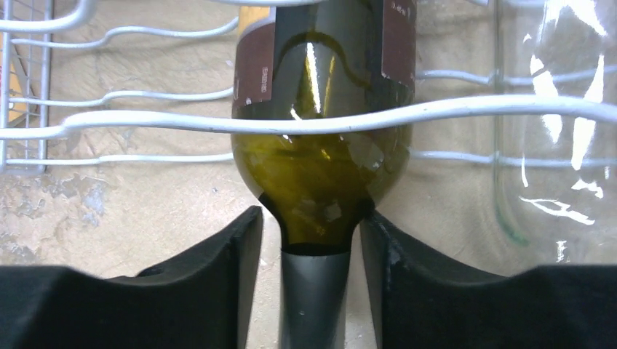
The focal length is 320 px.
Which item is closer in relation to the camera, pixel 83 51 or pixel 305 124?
pixel 305 124

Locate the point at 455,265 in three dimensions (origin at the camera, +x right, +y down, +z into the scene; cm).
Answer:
(3.6, 2.2, 8.1)

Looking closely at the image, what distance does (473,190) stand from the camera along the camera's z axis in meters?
0.17

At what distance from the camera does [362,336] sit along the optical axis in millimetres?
177

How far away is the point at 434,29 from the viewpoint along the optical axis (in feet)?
0.56

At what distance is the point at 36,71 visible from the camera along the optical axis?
0.23 metres

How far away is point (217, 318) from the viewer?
7.7 cm

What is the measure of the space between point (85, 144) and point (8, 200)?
8.3 centimetres

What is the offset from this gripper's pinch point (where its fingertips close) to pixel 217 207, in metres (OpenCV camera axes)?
(-0.060, 0.002, 0.049)

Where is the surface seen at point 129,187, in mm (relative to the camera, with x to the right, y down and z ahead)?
(-126, 5, 214)

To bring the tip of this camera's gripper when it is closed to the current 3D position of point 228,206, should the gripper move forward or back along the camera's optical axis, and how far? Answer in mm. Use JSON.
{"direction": "forward", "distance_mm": 48}

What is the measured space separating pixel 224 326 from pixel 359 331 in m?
0.12

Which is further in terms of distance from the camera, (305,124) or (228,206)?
(228,206)

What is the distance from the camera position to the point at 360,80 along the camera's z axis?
99 millimetres

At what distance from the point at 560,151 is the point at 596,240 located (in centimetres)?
4.6

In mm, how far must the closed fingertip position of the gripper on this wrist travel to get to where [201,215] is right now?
88

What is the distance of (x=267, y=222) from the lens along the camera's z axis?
7.55 inches

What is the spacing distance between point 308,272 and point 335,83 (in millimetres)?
66

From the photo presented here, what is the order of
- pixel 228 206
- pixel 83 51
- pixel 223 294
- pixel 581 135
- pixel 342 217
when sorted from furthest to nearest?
pixel 83 51 → pixel 228 206 → pixel 581 135 → pixel 342 217 → pixel 223 294

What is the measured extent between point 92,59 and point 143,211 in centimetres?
11.8

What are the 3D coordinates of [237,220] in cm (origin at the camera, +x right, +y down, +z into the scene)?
(-2.9, 1.6, 12.1)

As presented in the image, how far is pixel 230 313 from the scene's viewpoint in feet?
0.29

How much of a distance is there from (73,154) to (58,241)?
65mm

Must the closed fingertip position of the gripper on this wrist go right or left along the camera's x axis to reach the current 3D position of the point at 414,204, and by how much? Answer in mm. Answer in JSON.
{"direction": "right", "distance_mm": 56}

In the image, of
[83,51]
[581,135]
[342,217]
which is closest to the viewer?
[342,217]

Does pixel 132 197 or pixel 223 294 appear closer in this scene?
pixel 223 294

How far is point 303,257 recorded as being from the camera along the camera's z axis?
0.12 meters
